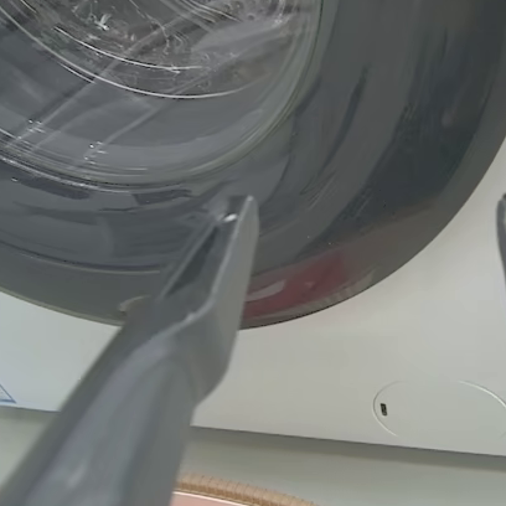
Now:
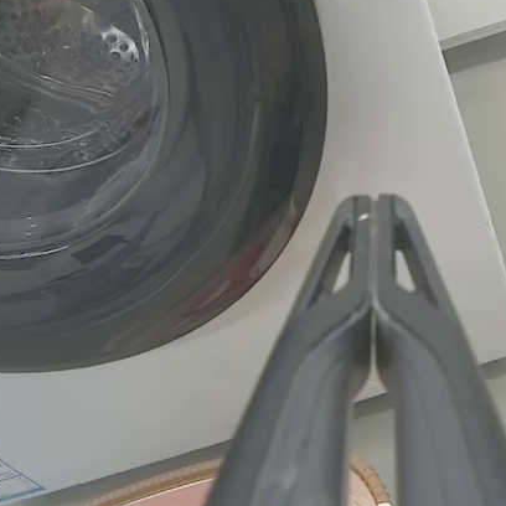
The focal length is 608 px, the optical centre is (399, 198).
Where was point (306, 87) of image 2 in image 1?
[475, 119]
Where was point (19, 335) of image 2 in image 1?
[42, 265]
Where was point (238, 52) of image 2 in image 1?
[412, 51]
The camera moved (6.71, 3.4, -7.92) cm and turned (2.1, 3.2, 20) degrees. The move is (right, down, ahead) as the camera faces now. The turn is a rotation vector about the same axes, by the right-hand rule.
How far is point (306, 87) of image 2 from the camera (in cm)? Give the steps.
Match in image 1: (475, 119)
Lens distortion: small
Without the rotation = (475, 119) rotated by (-2.1, -3.2, -20) degrees = (414, 126)
Disparity in x = 414 - 306 = 108 px
Pixels from centre = 414 - 399 = 15 px
Depth = (focal length × move right - pixels from centre × move ahead) / disparity = (608 × 6.71 - 15 × (-7.92)) / 108 = (4079.68 - (-118.8)) / 108 = 4198.48 / 108 = 38.9 cm
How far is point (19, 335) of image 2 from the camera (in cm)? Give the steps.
Match in image 1: (42, 265)
Lens distortion: small
Without the rotation = (42, 265) rotated by (-2.1, -3.2, -20) degrees = (43, 419)
Disparity in y = 419 - 335 = 84 px
Pixels from centre = 419 - 198 = 221 px
Depth = (focal length × move down - pixels from centre × move ahead) / disparity = (608 × 3.4 - 221 × (-7.92)) / 84 = (2067.2 - (-1750.32)) / 84 = 3817.52 / 84 = 45.4 cm
